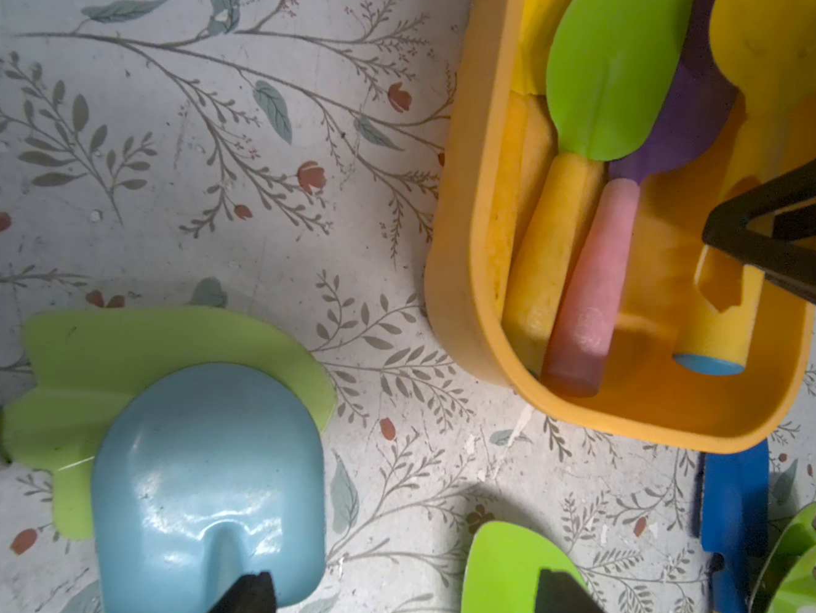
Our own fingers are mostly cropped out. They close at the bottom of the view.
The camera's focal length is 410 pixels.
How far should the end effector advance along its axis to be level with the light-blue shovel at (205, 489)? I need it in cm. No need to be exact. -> 5 centimetres
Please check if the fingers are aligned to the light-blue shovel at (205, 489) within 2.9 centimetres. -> no
